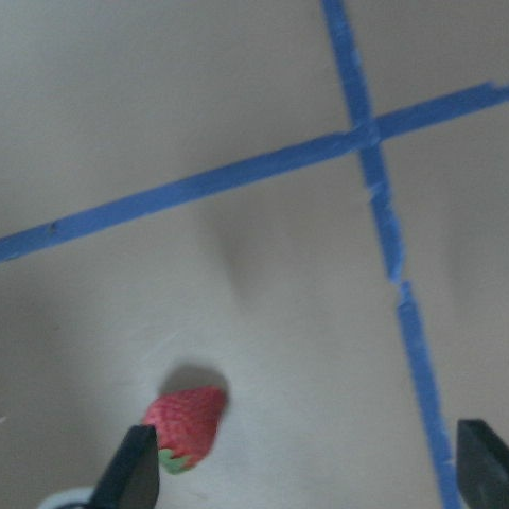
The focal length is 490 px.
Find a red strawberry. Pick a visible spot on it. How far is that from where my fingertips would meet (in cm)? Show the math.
Where the fingertips would meet: pixel (303, 433), depth ≈ 16.0 cm
Red strawberry: pixel (186, 416), depth ≈ 19.5 cm
Forward = object depth - fingertip depth = 19.5 - 16.0 = 3.5 cm
Right of the fingertips ≈ -4.4 cm
Down from the fingertips ≈ 0.6 cm
Distance = √(forward² + right² + down²) = √(3.5² + (-4.4)² + 0.6²) = 5.7 cm
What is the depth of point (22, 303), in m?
0.216
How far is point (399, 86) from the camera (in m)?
0.201
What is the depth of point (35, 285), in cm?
21.5
